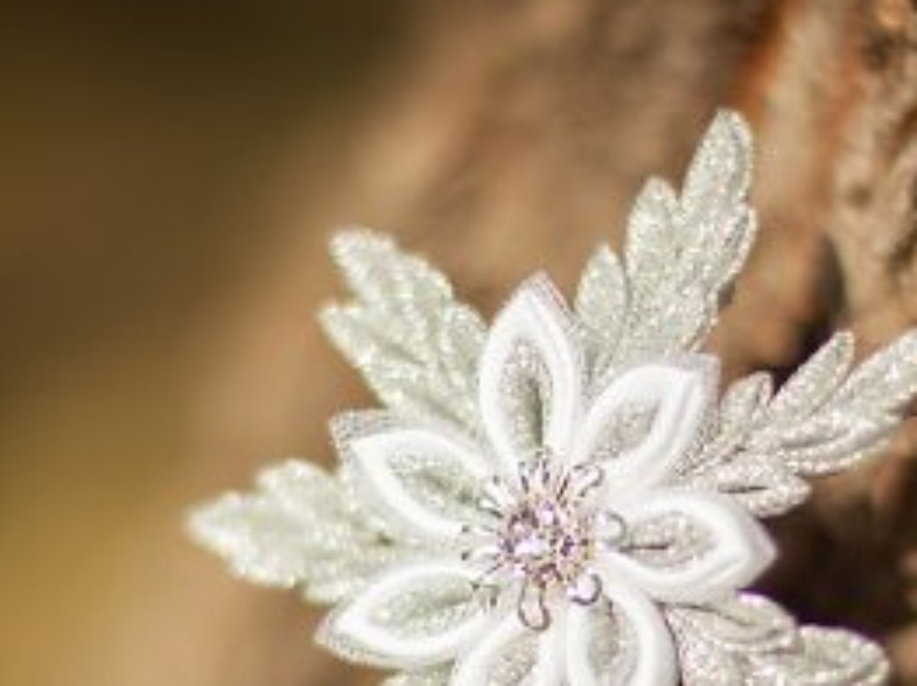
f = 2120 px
true width of the silver leaf at (295, 533): 1.7 centimeters
d(the silver leaf at (295, 533), the flower center at (544, 537)): 3.8 centimeters
the flower center at (544, 537) est. width: 2.0 centimeters
